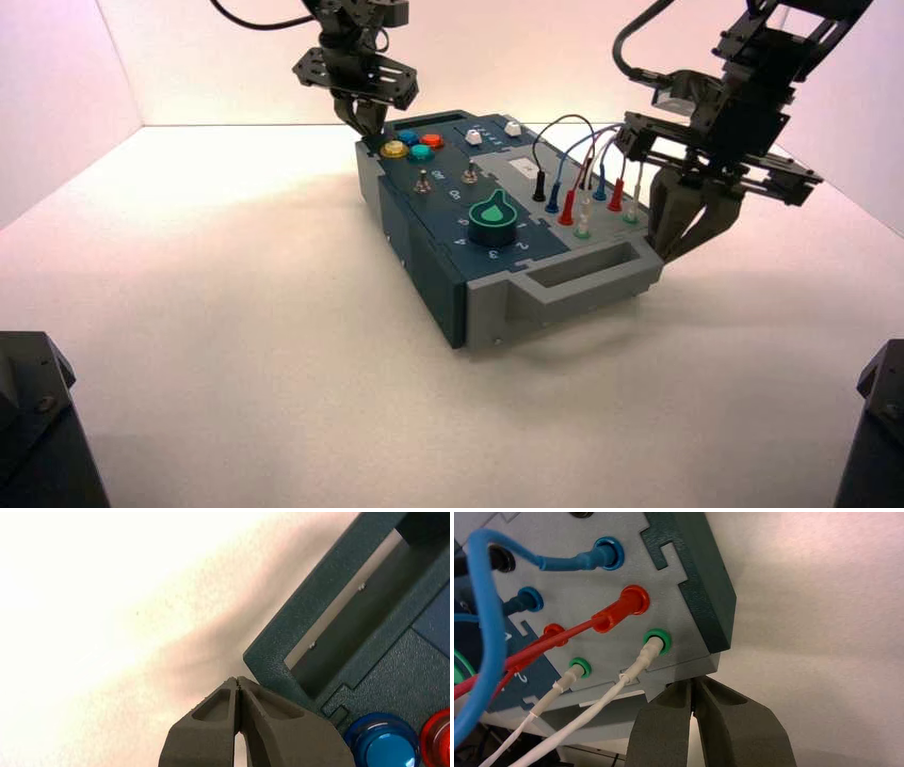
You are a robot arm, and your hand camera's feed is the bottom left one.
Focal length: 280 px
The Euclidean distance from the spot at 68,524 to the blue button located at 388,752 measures 25.4 centimeters.
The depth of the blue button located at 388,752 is 12.2 centimeters.
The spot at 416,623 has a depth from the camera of 12.5 centimeters.
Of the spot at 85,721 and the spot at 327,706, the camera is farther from the spot at 85,721.
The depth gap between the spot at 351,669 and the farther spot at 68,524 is 8.2 centimeters.
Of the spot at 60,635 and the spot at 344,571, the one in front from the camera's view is the spot at 344,571.
